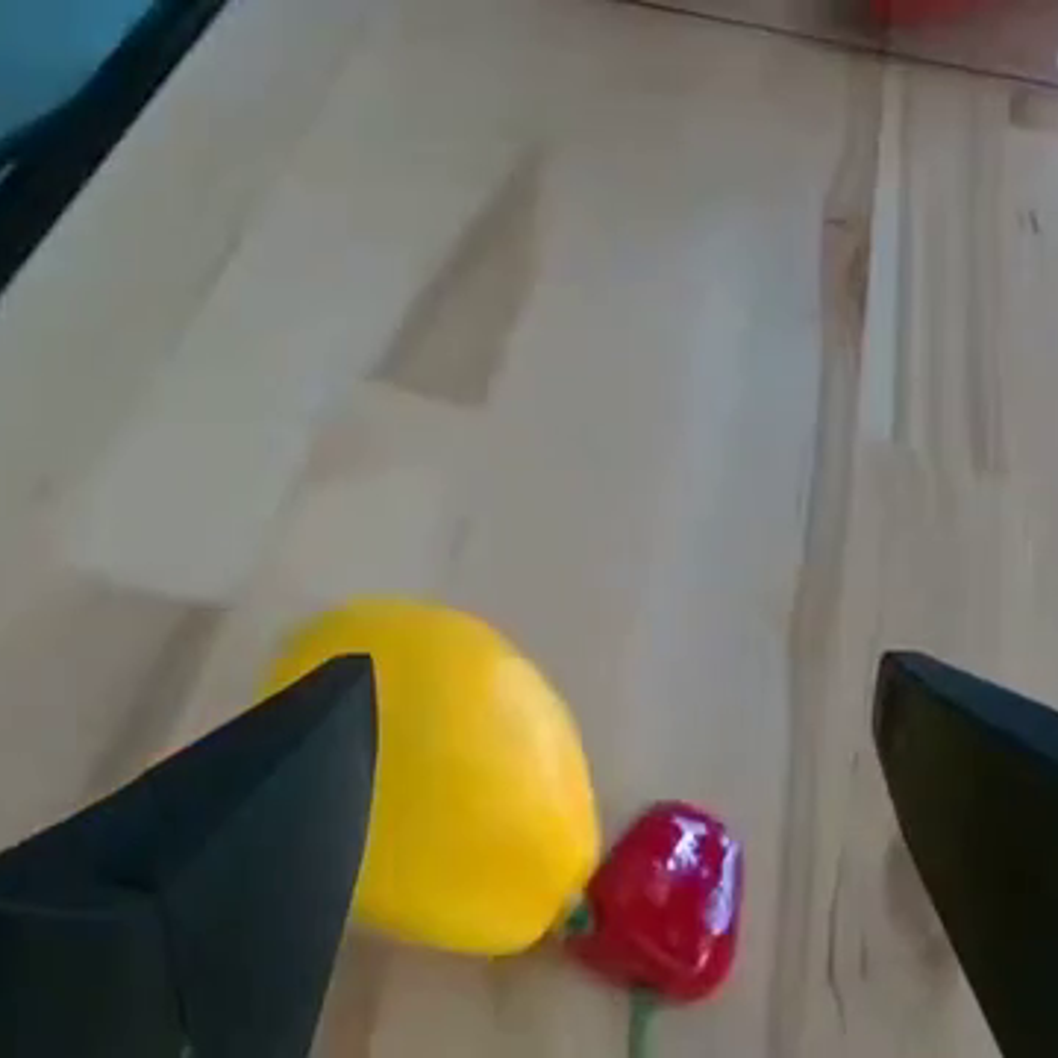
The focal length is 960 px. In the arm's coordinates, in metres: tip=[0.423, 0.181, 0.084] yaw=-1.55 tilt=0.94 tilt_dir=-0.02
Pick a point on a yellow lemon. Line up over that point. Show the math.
Yellow lemon: pixel (486, 827)
Where the gripper would land: (597, 837)
Error right in the image ~ -0.018 m
Error up in the image ~ -0.001 m
Image right, in the arm's axes = (cos(yaw), sin(yaw)) = (cos(-1.55), sin(-1.55)) = (0.021, -1.000)
Image up, in the arm's axes = (-sin(yaw), cos(yaw)) = (1.000, 0.021)
Move = error right * image right + error up * image up = -0.018 * (0.021, -1.000) + (-0.001) * (1.000, 0.021) = (-0.001, 0.018) m
Target = tip + move = (0.423, 0.181) + (-0.001, 0.018) = (0.422, 0.199) m
Distance to move = sqrt((-0.001)**2 + 0.018**2) = 0.018 m
Lined up before the move (within 0.02 m)? 0.018 < 0.02, so yes
